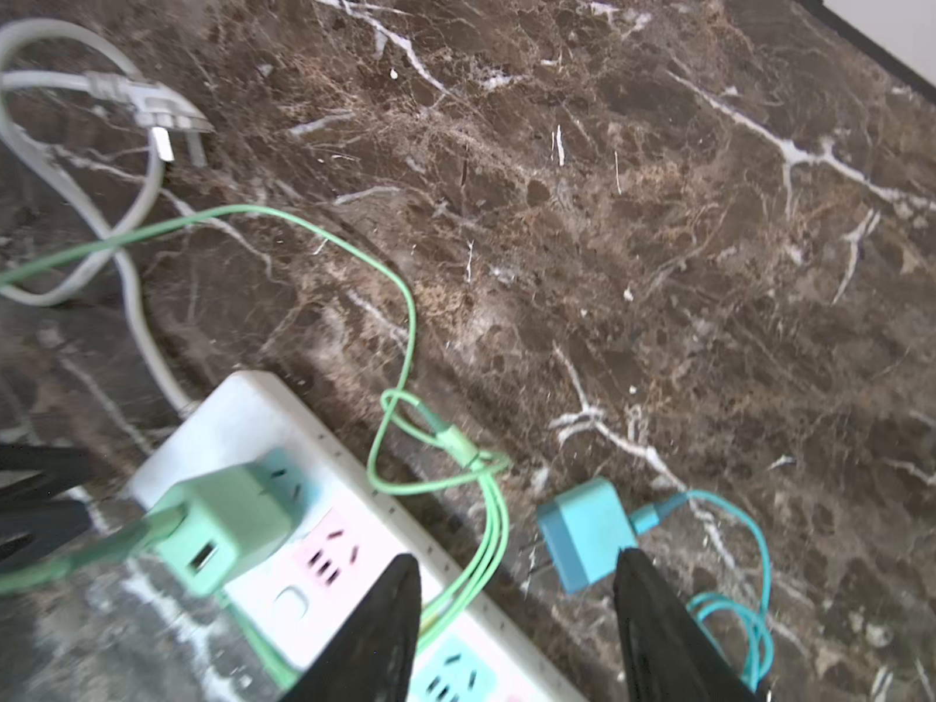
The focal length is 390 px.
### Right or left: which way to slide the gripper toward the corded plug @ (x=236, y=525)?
Left.

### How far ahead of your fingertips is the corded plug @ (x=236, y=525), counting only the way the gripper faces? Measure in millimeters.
Approximately 51 mm.

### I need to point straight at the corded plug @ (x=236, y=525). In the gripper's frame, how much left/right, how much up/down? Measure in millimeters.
Left by 117 mm, down by 45 mm.

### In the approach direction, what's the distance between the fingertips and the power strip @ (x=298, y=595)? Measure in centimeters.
Approximately 6.2 cm.

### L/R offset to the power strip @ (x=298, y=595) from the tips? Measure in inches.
Left by 4.4 in.

